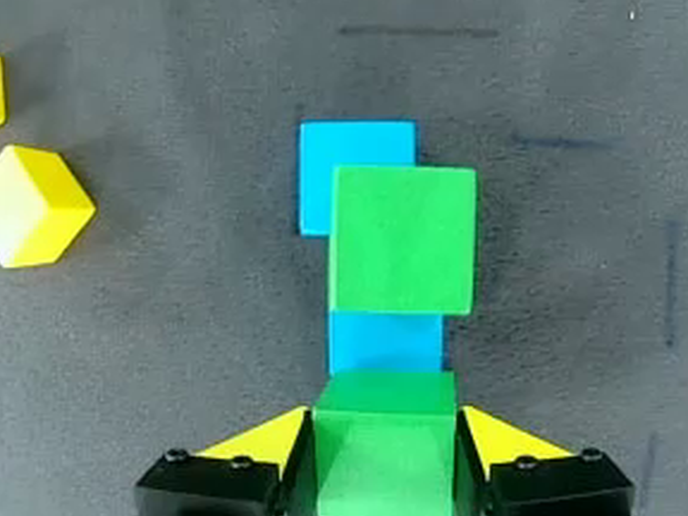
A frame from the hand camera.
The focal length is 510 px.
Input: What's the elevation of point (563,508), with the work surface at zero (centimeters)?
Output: Relative to the work surface, the height of point (563,508) is 9.5 centimetres.
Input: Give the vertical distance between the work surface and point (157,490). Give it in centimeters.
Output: Measured up from the work surface, point (157,490) is at 9.6 centimetres.
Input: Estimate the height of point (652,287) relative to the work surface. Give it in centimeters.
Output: Point (652,287) is 0.0 centimetres above the work surface.
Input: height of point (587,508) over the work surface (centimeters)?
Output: Relative to the work surface, the height of point (587,508) is 9.5 centimetres.
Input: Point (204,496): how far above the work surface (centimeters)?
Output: Relative to the work surface, the height of point (204,496) is 9.6 centimetres.
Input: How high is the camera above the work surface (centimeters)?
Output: The lens's height over the work surface is 15.9 centimetres.
